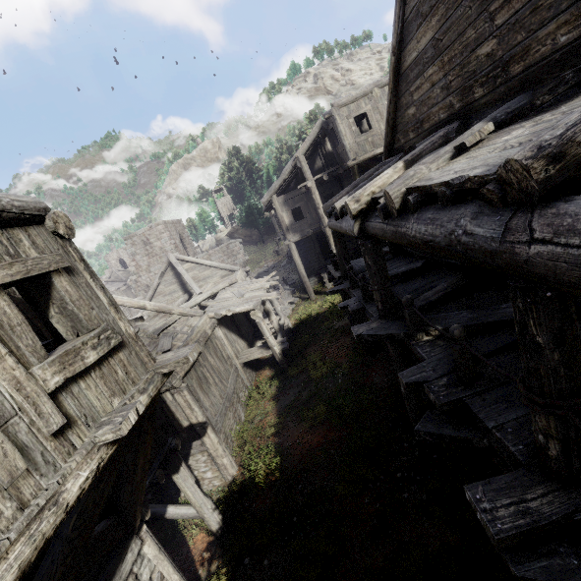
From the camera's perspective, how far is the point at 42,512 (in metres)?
2.78

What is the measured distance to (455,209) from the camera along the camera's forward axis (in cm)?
320

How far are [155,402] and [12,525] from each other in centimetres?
269

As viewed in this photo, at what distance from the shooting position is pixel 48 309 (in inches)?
162

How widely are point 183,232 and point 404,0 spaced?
3224 cm

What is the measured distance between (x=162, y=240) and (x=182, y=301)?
11401 millimetres

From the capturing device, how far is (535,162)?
2151 millimetres

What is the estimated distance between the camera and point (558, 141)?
7.07 ft

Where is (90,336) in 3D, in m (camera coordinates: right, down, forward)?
(-2.57, 0.59, 4.09)

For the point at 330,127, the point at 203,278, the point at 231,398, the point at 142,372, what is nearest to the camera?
the point at 142,372

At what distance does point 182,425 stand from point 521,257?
11.2 m

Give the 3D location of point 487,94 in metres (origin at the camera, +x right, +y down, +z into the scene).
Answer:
(3.25, -3.24, 5.10)

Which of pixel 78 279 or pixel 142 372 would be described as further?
pixel 142 372

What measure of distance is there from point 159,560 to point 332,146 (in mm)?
18752

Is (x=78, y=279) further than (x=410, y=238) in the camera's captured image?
Yes

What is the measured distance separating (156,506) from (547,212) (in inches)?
432

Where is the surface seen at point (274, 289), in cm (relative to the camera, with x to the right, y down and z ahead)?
(-133, -12, 2684)

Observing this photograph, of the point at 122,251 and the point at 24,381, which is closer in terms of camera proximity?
the point at 24,381

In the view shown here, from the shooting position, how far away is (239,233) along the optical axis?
60859mm

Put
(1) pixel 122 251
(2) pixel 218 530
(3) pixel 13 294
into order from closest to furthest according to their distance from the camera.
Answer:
(3) pixel 13 294, (2) pixel 218 530, (1) pixel 122 251

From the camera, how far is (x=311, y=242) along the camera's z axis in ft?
79.2

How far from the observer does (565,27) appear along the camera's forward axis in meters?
3.53

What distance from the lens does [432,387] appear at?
14.4 ft
